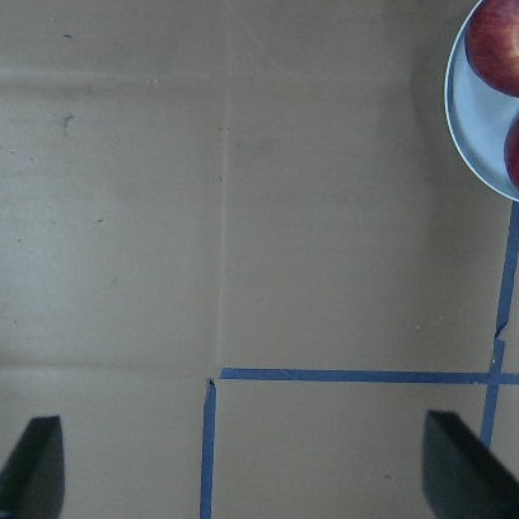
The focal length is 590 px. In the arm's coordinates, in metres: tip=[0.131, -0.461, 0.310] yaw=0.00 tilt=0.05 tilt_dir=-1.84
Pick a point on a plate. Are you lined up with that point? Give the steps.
Plate: at (480, 112)
Spot straight below the gripper: (218, 232)
Error right in the picture: about 0.196 m
Error up in the picture: about 0.090 m
Picture right, in the arm's axes = (cos(yaw), sin(yaw)) = (cos(0.00), sin(0.00)) = (1.000, 0.000)
Picture up, in the arm's axes = (-sin(yaw), cos(yaw)) = (0.000, 1.000)
Move = error right * picture right + error up * picture up = 0.196 * (1.000, 0.000) + 0.090 * (0.000, 1.000) = (0.196, 0.090) m
New position = tip + move = (0.131, -0.461) + (0.196, 0.090) = (0.327, -0.371) m
Distance to move = sqrt(0.196^2 + 0.090^2) = 0.216 m
Lined up (within 0.02 m)? 0.216 >= 0.02, so no
